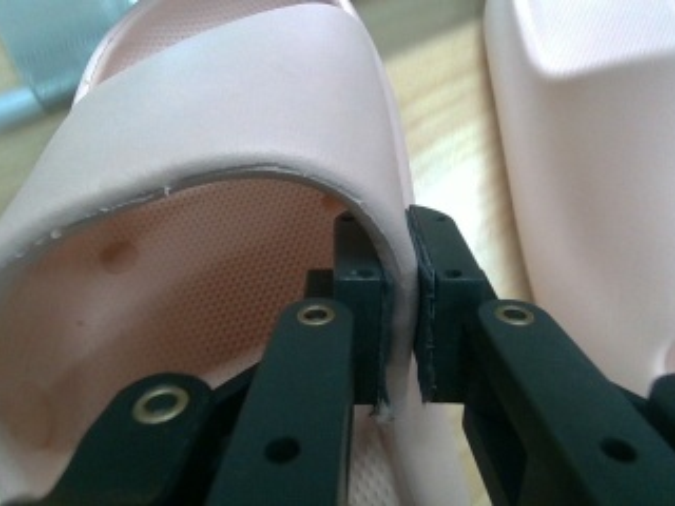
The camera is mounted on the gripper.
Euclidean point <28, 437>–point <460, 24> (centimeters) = 23
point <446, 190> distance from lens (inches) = 7
